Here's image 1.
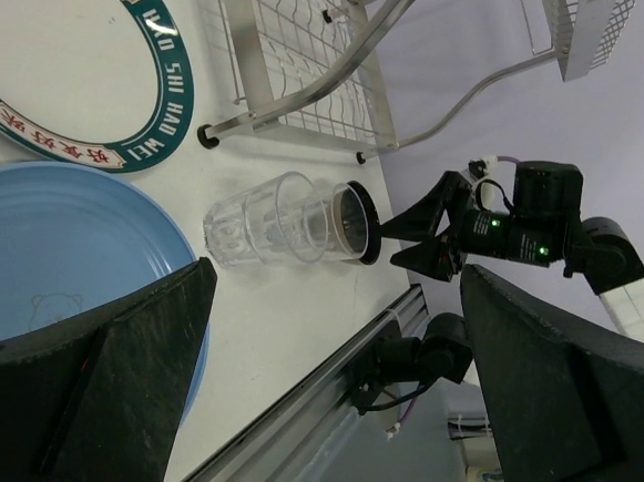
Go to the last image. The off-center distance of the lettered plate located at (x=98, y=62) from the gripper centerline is 19.2 cm left.
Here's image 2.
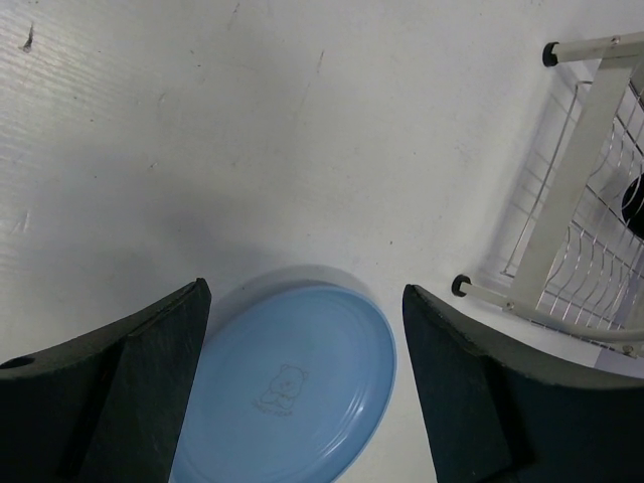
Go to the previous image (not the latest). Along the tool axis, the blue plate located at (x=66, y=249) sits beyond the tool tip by 7.7 cm.
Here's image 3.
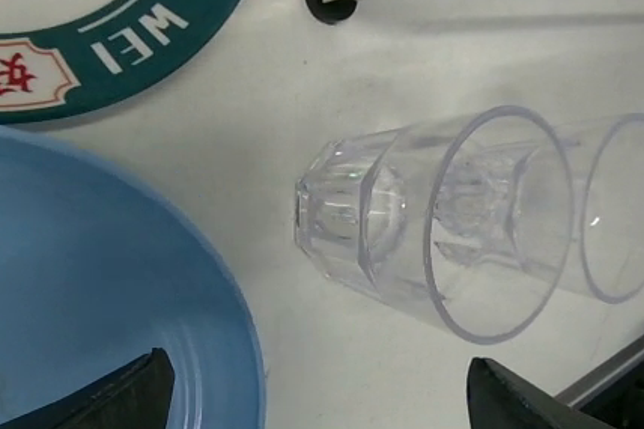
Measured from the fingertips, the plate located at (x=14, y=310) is 11.0 cm away.
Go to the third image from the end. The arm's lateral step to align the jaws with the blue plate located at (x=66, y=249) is 17.9 cm left.
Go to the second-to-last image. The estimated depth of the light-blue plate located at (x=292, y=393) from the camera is 32.7 cm.
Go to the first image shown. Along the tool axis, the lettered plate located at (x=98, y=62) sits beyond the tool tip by 21.9 cm.
